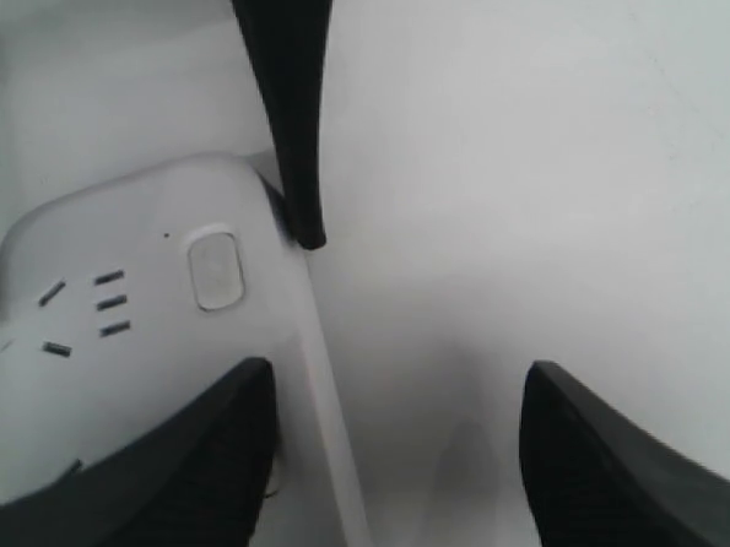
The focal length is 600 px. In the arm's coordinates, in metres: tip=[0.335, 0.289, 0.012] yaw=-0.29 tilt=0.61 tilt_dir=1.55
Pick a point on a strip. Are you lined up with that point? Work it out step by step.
Strip: at (111, 277)
Where the gripper would land if it went straight down: (414, 430)
Error right in the picture ≈ -0.064 m
Error up in the picture ≈ 0.032 m
Picture right, in the arm's axes = (cos(yaw), sin(yaw)) = (cos(-0.29), sin(-0.29)) = (0.958, -0.286)
Picture up, in the arm's axes = (-sin(yaw), cos(yaw)) = (0.286, 0.958)
Move = error right · picture right + error up · picture up = -0.064 · (0.958, -0.286) + 0.032 · (0.286, 0.958) = (-0.052, 0.049) m
Target = tip + move = (0.335, 0.289) + (-0.052, 0.049) = (0.283, 0.338) m
Length of the move = √((-0.052)² + 0.049²) = 0.071 m
Lined up (within 0.02 m)? 0.071 ≥ 0.02, so no
